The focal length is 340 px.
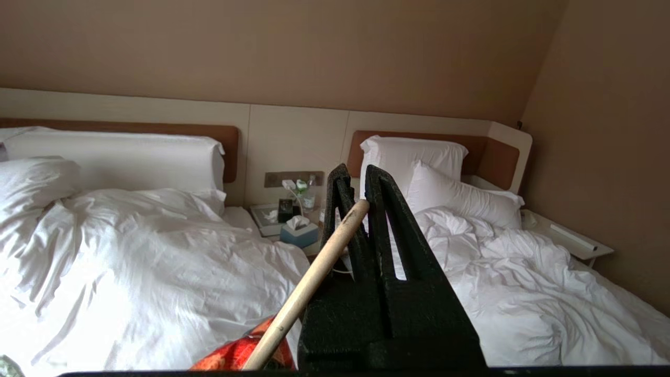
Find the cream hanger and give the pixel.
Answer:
[314,272]

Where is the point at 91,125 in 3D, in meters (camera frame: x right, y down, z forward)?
(-0.960, -0.248, 1.337)

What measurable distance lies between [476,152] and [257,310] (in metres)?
1.971

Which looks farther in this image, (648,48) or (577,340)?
(648,48)

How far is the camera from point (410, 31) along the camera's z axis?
1.812 meters

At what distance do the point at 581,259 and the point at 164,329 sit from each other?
2.019m

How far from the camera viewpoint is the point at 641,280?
1957 mm

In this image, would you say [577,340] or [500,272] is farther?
[500,272]

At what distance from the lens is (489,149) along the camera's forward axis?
2.412 meters

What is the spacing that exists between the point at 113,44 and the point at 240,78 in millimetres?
490

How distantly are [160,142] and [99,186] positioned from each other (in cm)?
27.2

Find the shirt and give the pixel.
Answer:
(236, 356)

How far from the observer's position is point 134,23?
4.226ft

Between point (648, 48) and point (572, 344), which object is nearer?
point (572, 344)

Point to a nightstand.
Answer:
[311, 249]

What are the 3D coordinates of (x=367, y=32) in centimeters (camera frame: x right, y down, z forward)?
(16.2, -78.7, 171.3)

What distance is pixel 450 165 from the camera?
7.047 ft

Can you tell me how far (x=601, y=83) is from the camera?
81.39 inches

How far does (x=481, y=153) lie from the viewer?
8.050ft

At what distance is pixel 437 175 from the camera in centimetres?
200.4
